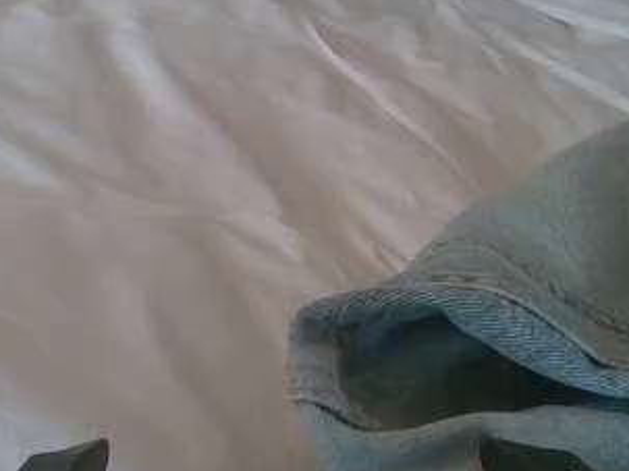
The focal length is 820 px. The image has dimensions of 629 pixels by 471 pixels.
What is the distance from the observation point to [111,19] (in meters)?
0.700

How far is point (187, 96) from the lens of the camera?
587 mm

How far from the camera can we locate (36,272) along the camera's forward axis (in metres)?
0.342

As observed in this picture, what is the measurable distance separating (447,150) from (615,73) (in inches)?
19.53

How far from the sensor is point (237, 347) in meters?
0.352

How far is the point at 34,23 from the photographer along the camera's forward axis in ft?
2.076

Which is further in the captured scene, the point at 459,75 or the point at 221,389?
the point at 459,75

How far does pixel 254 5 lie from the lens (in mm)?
828

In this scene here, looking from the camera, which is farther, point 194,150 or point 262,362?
point 194,150

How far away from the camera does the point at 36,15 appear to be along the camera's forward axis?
25.91 inches

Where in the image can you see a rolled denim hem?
[499,362]

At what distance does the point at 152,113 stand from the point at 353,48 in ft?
1.065

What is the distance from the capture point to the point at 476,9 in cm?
123.4

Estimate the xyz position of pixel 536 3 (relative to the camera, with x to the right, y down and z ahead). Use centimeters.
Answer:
(36.3, -38.2, 139.1)

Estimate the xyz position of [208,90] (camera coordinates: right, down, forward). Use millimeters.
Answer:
(-79, -108, 610)

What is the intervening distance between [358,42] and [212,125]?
0.339 m

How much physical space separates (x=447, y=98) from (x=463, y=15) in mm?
458

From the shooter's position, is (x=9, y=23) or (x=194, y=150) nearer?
(x=194, y=150)
